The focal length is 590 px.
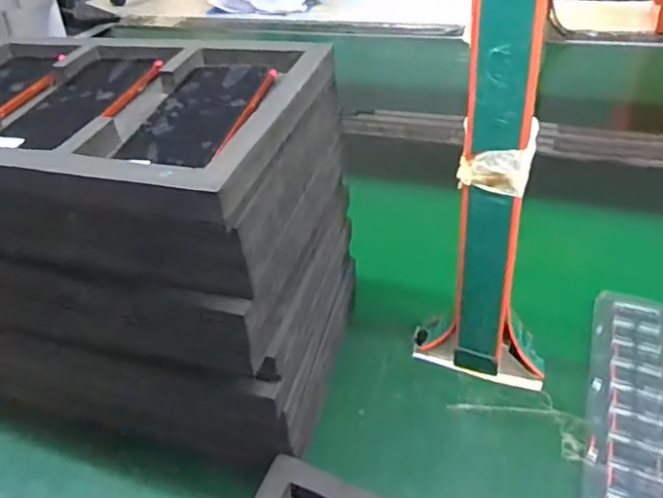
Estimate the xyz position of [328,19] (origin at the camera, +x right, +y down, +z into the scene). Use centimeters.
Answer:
(-1.0, -65.9, 161.5)

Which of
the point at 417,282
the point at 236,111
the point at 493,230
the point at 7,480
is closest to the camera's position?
the point at 236,111

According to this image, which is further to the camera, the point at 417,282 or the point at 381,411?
the point at 417,282

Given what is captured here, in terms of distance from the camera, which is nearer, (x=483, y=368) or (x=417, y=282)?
(x=483, y=368)

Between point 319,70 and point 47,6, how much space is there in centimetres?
134.8

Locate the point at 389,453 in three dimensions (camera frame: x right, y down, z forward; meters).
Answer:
(0.049, 0.177, 0.562)

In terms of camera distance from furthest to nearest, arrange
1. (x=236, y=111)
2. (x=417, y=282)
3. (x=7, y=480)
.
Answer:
(x=417, y=282)
(x=7, y=480)
(x=236, y=111)

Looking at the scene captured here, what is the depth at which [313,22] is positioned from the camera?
1.610 m

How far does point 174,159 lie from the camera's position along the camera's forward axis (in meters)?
0.381

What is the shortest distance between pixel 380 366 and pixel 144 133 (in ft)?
1.158

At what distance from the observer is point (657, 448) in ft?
1.793

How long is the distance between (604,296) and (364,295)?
260 mm

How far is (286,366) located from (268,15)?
1.419m

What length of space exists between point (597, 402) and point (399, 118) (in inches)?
25.07

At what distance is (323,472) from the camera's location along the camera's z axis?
1.719ft

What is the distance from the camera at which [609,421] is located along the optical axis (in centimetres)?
55.6

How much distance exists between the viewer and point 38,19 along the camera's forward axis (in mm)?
1454

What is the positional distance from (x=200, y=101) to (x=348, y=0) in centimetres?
139.5

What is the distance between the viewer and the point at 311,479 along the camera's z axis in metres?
0.516

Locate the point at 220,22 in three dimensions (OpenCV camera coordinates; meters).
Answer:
(-0.328, -0.666, 1.640)

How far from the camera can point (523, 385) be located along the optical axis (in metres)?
0.610

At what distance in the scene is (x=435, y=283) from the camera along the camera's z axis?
28.59 inches

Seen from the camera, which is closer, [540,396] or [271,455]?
[271,455]
